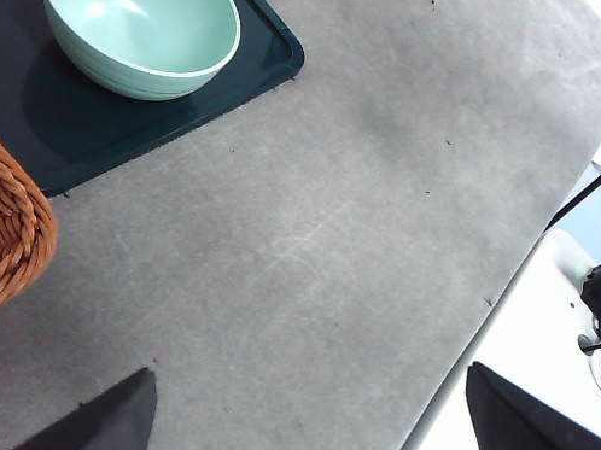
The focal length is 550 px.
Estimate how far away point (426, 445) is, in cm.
37.1
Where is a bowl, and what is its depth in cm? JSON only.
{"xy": [150, 25], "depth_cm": 40.0}
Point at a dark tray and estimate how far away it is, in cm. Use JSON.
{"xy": [66, 128], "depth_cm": 33.8}
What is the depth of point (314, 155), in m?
0.432
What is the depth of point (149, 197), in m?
0.348
